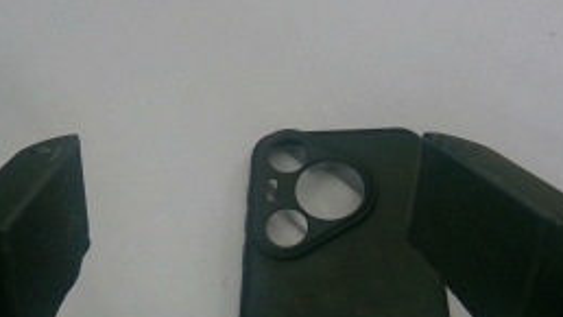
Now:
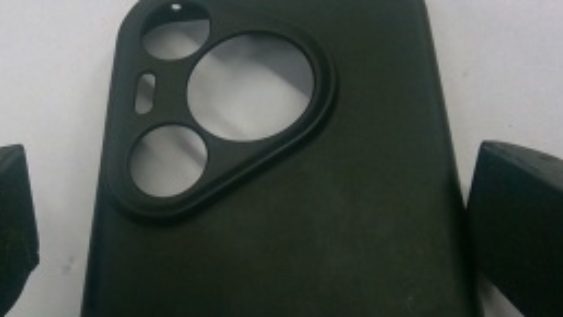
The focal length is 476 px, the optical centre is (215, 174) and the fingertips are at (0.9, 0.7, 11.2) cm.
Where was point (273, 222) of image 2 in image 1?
[343, 263]
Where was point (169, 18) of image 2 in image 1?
[283, 148]
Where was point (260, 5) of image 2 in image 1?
[334, 143]
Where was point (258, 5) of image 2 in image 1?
[333, 143]
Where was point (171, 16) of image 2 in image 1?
[284, 146]
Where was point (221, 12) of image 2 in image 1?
[313, 146]
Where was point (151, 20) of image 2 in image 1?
[273, 148]
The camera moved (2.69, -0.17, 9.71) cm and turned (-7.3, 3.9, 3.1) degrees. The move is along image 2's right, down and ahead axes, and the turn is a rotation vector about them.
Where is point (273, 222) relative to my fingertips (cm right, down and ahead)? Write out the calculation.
Match in image 1: (343, 263)
Lens distortion: small
Without the rotation = (343, 263) rotated by (7.3, -3.9, -3.1) degrees = (310, 195)
Parallax in x = 310 - 273 = 37 px
Pixels from centre = 310 - 215 = 95 px
Depth = (focal length × move right - pixels from centre × move ahead) / parallax = (476 × 2.69 - 95 × 9.71) / 37 = (1280.44 - 922.45) / 37 = 357.99 / 37 = 9.7 cm
Right of the camera = (x - centre x) × depth / focal length = (273 - 215) × 9.7 / 476 = 1.2 cm
Down from the camera = (y - centre y) × depth / focal length = (222 - 174) × 9.7 / 476 = 1.0 cm
Offset = (right, down, depth) - fingertips = (1.2, 1.0, 9.7) - (0.9, 0.7, 11.2) = (0.3, 0.3, -1.5) cm
Between the fingers? yes
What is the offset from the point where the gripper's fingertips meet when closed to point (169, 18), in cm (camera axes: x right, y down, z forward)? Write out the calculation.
Match in image 1: (283, 148)
Lens distortion: small
Without the rotation = (283, 148) rotated by (7.3, -3.9, -3.1) degrees = (248, 84)
Parallax in x = 248 - 169 = 79 px
Pixels from centre = 248 - 215 = 33 px
Depth = (focal length × move right - pixels from centre × move ahead) / parallax = (476 × 2.69 - 33 × 9.71) / 79 = (1280.44 - 320.43) / 79 = 960.01 / 79 = 12.2 cm
Right of the camera = (x - centre x) × depth / focal length = (169 - 215) × 12.2 / 476 = -1.2 cm
Down from the camera = (y - centre y) × depth / focal length = (18 - 174) × 12.2 / 476 = -4.0 cm
Offset = (right, down, depth) - fingertips = (-1.2, -4.0, 12.2) - (0.9, 0.7, 11.2) = (-2.1, -4.7, 1.0) cm
Between the fingers? no
